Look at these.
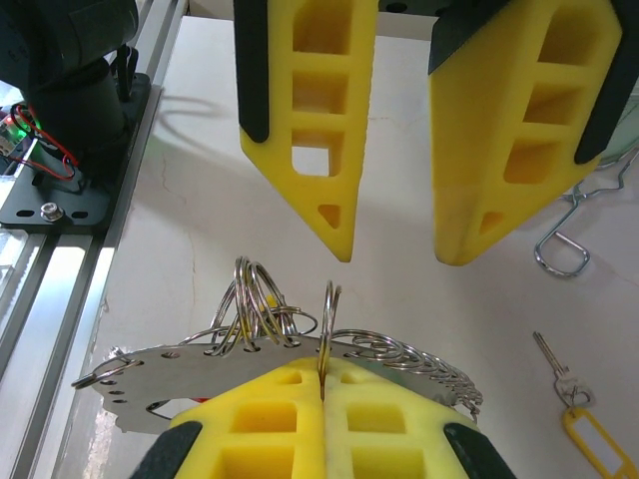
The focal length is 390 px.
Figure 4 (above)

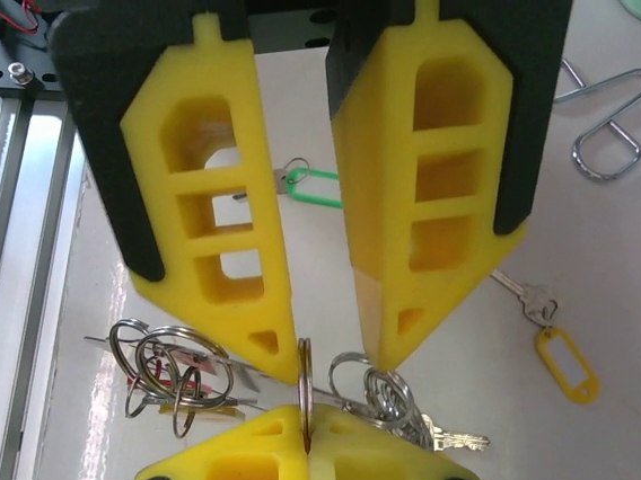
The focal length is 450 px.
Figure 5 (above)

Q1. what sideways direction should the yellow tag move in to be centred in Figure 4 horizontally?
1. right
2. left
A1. 2. left

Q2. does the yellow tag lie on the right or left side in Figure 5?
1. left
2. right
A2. 2. right

